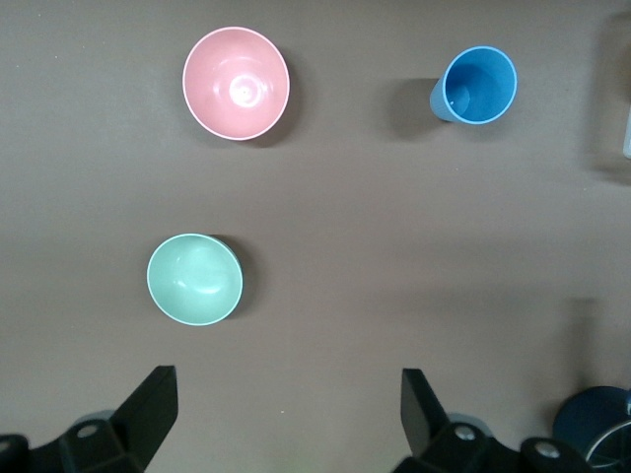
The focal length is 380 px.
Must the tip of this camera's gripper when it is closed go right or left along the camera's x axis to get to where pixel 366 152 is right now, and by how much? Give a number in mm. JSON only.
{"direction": "right", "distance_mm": 80}

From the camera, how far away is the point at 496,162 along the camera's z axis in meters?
0.549

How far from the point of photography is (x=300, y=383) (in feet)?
2.072

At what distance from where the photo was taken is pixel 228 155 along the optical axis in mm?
556

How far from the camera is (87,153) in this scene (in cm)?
55.9

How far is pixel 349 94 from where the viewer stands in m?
0.534

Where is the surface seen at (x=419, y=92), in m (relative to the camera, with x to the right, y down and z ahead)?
(0.142, -0.204, 0.531)

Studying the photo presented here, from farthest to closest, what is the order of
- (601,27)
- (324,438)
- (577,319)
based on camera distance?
(324,438), (577,319), (601,27)

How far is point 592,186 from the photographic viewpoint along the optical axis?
1.816ft

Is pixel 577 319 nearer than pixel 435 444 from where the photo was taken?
No

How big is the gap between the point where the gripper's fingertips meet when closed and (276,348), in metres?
0.474

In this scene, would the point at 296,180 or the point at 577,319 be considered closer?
the point at 296,180

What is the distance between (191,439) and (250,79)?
601 millimetres

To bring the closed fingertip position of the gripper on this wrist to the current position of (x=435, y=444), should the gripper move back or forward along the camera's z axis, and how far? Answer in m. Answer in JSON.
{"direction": "back", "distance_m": 0.063}

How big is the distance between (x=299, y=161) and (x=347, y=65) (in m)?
0.147

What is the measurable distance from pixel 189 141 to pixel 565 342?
661 millimetres

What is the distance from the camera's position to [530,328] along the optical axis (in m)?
0.602

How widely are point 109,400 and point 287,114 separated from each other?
561 millimetres

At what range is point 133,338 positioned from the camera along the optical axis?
0.621m

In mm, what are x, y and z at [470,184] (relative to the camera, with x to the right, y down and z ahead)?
(224, -78, 557)

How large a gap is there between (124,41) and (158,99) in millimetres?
86

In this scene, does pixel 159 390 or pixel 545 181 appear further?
pixel 545 181

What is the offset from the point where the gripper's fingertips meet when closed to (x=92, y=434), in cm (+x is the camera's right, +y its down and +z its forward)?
(-5.1, -0.6, -6.1)

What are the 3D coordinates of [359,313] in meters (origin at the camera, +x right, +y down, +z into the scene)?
(0.065, 0.120, 0.603)

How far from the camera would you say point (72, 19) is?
20.48 inches

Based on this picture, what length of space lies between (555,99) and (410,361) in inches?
17.49

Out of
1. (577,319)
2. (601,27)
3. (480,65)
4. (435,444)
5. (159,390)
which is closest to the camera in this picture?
(435,444)
